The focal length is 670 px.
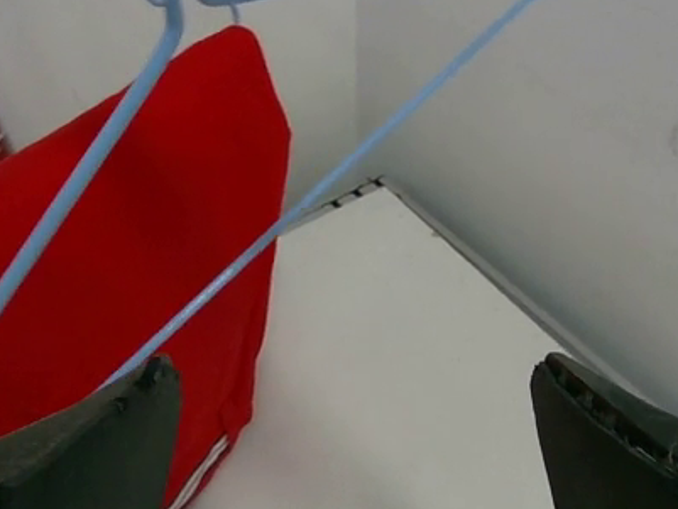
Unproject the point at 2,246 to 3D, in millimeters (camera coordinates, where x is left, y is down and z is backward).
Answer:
(140, -3, -281)

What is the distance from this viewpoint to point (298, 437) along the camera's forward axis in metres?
0.53

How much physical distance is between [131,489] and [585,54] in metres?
0.48

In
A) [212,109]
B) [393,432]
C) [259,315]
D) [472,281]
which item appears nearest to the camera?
[212,109]

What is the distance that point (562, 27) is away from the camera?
1.643ft

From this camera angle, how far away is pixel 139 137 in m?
0.32

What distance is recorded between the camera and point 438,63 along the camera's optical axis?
2.088ft

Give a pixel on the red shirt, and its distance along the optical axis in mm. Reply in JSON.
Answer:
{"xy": [100, 227], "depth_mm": 310}

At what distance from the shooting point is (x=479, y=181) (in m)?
0.66

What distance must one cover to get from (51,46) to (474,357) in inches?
17.42

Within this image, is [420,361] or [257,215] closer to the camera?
[257,215]

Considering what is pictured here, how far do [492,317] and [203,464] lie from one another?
0.29 metres

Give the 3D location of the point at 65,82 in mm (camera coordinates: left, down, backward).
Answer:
(236, -149, -584)

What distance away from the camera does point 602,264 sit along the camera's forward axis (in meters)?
0.56

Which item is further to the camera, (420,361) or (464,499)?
(420,361)

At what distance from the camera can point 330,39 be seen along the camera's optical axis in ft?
2.38

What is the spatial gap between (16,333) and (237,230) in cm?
13.8

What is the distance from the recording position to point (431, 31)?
62.7 cm
